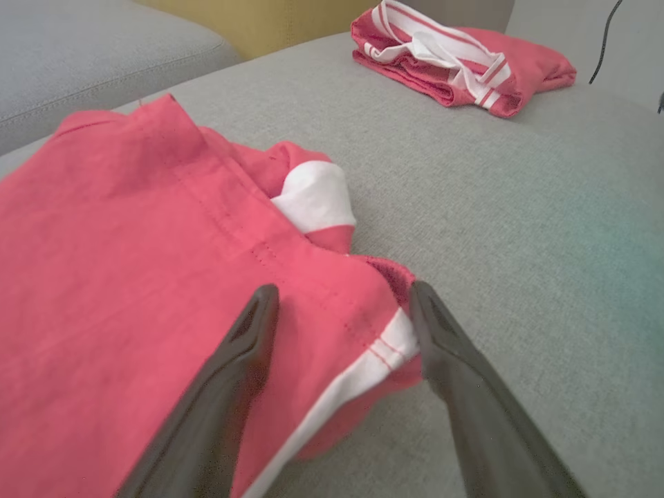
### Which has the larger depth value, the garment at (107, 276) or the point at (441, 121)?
the point at (441, 121)

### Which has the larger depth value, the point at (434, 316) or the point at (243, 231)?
the point at (243, 231)

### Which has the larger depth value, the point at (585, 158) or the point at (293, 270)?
the point at (585, 158)

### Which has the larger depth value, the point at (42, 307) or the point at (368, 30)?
the point at (368, 30)

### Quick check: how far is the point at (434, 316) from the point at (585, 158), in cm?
27.6 centimeters

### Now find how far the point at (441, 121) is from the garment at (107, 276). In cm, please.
26.6 centimeters

